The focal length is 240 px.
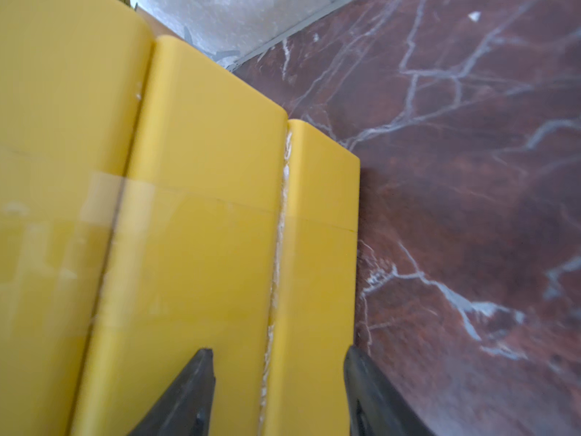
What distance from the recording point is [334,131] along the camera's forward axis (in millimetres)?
230

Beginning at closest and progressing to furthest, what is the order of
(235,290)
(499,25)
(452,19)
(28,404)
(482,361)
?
(28,404)
(235,290)
(482,361)
(499,25)
(452,19)

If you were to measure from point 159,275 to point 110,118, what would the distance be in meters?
0.047

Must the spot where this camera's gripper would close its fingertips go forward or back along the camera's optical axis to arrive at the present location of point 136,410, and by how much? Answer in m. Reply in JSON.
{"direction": "back", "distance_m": 0.022}

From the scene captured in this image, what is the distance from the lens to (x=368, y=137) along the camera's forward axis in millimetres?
199

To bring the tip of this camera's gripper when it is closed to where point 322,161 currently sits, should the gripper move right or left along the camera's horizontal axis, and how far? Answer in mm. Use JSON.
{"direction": "right", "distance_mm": 22}

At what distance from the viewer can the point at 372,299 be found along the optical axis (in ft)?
0.556

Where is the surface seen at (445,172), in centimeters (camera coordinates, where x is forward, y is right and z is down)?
(15.2, 9.3, -2.6)

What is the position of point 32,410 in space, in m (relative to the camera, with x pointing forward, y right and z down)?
(0.060, -0.067, 0.047)

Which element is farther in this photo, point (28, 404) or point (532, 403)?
point (532, 403)

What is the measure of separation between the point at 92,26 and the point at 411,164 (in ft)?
0.562

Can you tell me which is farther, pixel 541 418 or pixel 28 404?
pixel 541 418

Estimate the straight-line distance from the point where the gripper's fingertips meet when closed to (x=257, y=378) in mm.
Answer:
27

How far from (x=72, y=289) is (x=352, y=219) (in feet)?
0.461

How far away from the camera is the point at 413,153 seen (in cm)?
16.9

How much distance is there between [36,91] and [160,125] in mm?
29

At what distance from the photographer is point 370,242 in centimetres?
17.9

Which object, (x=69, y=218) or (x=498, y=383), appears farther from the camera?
(x=498, y=383)

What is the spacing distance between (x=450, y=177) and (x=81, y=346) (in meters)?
0.184

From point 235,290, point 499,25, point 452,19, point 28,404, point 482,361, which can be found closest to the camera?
point 28,404

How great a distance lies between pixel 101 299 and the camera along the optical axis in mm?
67

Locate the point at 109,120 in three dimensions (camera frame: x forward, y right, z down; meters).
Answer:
(0.071, -0.055, -0.027)

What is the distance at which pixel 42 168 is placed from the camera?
0.059 meters

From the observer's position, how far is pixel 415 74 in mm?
180

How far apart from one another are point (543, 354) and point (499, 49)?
14.7cm

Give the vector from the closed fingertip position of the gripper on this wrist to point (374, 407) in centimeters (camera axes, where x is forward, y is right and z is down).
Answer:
(-2.6, 2.8, -0.2)

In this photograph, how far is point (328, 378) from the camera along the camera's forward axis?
0.141 meters
